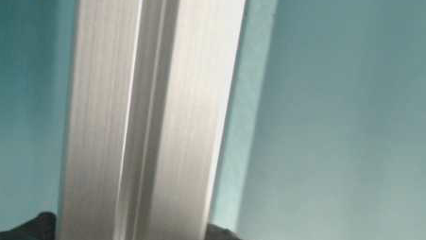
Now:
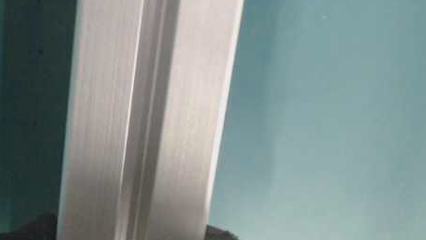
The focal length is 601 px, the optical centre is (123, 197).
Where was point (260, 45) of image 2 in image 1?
[282, 36]
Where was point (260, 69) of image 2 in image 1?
[282, 50]
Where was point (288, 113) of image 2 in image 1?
[299, 76]
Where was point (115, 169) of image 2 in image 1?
moved
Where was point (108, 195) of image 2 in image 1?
moved
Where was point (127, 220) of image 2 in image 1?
moved
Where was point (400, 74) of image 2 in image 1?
[366, 52]
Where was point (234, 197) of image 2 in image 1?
[266, 127]
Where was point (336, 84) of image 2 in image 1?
[328, 59]
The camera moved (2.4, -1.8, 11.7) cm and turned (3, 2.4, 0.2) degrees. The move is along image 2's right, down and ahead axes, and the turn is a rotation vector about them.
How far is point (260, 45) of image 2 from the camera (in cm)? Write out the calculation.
Match in image 1: (282, 36)
Lens distortion: small
Without the rotation = (282, 36) rotated by (-3, -2.4, -0.2) degrees = (253, 70)
Disparity in y = 70 − 45 = 25 px
Pixels from centre = 70 − 197 = -127 px
Depth = (focal length × move down − pixels from centre × move ahead) ÷ disparity = (601 × (-1.8) − (-127) × 11.7) ÷ 25 = (-1081.8 − (-1485.9)) ÷ 25 = 404.1 ÷ 25 = 16.2 cm
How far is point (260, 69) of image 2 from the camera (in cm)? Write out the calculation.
Match in image 1: (282, 50)
Lens distortion: small
Without the rotation = (282, 50) rotated by (-3, -2.4, -0.2) degrees = (253, 84)
Disparity in y = 84 − 69 = 15 px
Pixels from centre = 84 − 197 = -113 px
Depth = (focal length × move down − pixels from centre × move ahead) ÷ disparity = (601 × (-1.8) − (-113) × 11.7) ÷ 15 = (-1081.8 − (-1322.1)) ÷ 15 = 240.3 ÷ 15 = 16.0 cm
